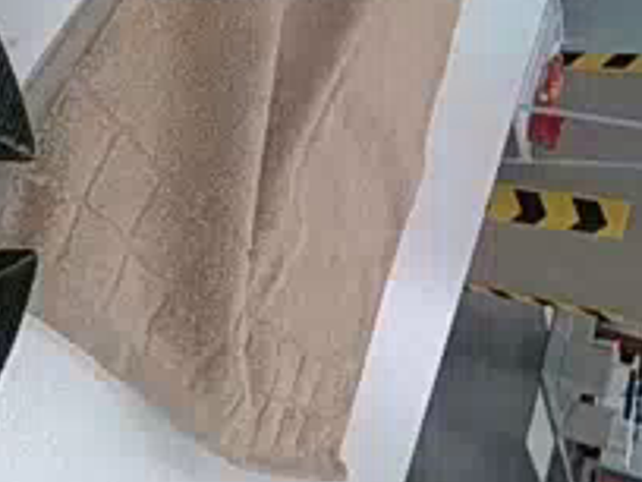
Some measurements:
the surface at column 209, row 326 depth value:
10.9 inches
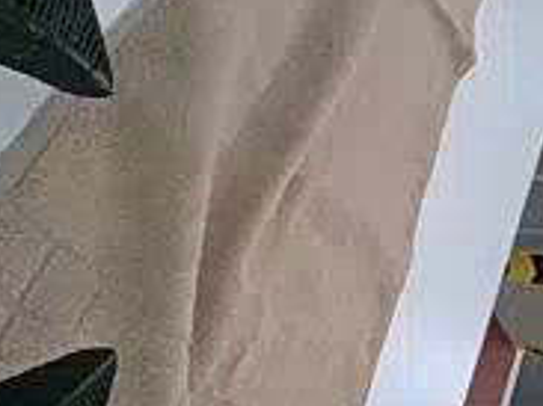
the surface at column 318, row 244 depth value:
16.3 inches
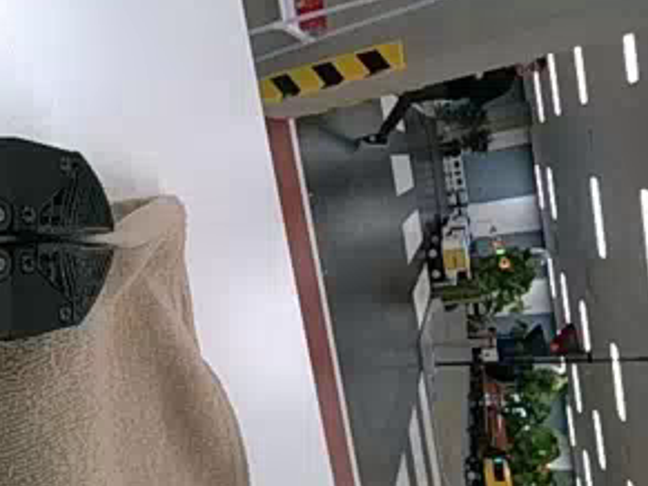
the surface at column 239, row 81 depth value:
17.6 inches
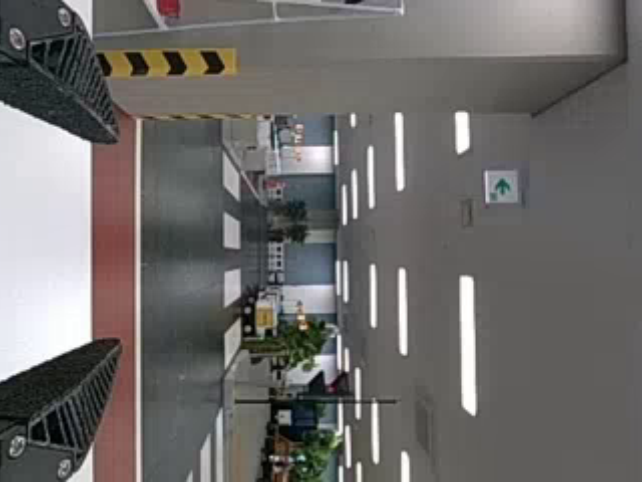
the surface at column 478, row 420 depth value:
157.1 inches
